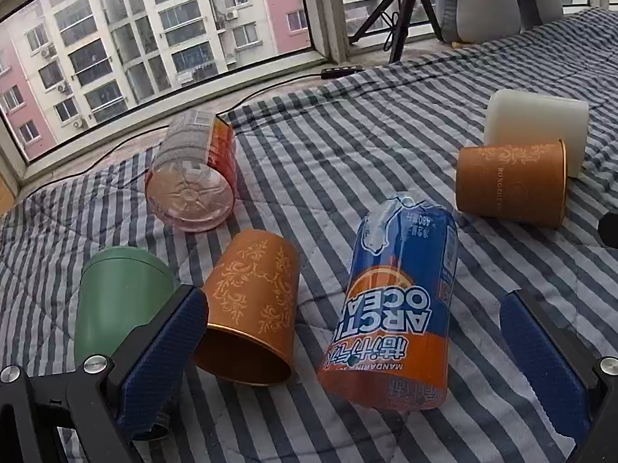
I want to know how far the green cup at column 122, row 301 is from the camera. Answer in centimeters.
Estimated at 17 cm.

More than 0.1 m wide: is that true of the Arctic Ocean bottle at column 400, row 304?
no

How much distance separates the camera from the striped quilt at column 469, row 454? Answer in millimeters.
142 mm or so.

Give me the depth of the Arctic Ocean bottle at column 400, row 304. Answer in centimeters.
The camera is 16 cm from the Arctic Ocean bottle at column 400, row 304.

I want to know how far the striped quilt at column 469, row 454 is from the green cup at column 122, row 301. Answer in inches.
The distance is about 9 in.

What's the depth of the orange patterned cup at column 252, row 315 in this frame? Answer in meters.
I'd say 0.17 m.

